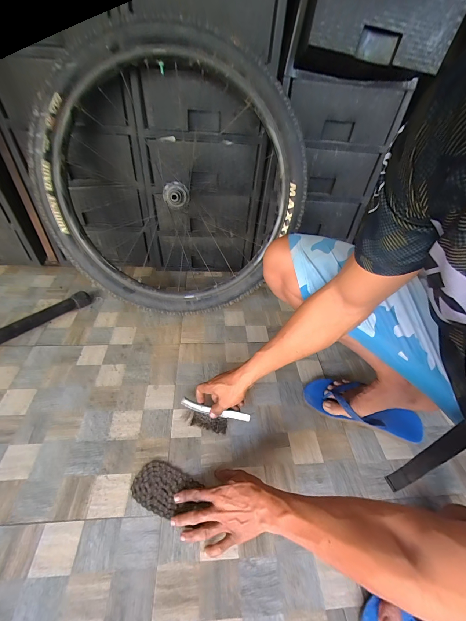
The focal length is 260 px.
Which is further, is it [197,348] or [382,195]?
[197,348]

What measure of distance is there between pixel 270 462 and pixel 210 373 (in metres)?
0.257

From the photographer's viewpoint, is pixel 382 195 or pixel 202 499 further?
pixel 202 499

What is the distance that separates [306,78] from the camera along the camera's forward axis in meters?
0.692

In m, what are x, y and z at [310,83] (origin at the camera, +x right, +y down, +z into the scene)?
(0.205, -0.603, 0.701)

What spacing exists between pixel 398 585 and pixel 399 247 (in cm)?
32.2

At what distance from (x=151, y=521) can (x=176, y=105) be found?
0.948 m

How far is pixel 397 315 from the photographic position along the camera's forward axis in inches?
17.36

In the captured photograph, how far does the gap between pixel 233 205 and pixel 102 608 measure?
3.063 feet

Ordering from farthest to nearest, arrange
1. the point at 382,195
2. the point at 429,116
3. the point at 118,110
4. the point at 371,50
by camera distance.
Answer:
the point at 118,110 → the point at 371,50 → the point at 382,195 → the point at 429,116

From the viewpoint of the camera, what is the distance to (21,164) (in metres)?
0.760

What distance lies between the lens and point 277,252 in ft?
1.775

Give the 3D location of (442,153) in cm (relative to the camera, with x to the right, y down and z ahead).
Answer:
(15.8, -11.9, 20.0)

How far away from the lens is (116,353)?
2.401 feet

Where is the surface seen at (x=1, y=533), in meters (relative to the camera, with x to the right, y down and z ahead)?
(-0.393, 0.379, 0.449)

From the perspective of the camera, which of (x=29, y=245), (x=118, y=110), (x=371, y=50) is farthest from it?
(x=29, y=245)

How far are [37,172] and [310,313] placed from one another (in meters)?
0.710

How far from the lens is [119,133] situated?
0.732 meters

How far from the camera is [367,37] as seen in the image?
56.0 centimetres

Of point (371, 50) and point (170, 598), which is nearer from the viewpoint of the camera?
point (170, 598)

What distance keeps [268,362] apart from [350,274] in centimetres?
22.0

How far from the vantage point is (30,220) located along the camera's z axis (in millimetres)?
893

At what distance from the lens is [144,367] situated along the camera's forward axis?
70.7cm
